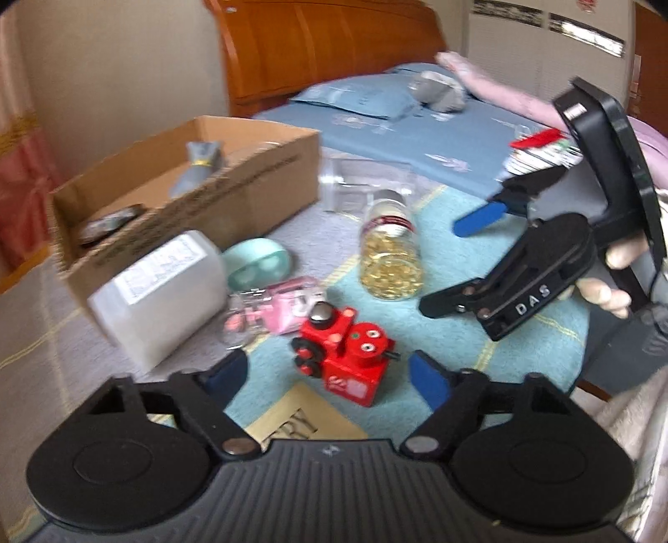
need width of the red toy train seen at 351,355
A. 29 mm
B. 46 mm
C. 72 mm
B
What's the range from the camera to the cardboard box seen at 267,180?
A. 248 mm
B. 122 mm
A
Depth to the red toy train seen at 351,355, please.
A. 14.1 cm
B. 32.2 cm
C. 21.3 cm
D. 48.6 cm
A
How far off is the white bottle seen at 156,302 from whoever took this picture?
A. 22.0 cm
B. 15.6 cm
B
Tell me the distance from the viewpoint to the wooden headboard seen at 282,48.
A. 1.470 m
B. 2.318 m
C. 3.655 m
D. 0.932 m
D
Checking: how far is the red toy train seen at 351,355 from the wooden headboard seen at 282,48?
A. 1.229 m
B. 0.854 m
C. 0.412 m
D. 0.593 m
A
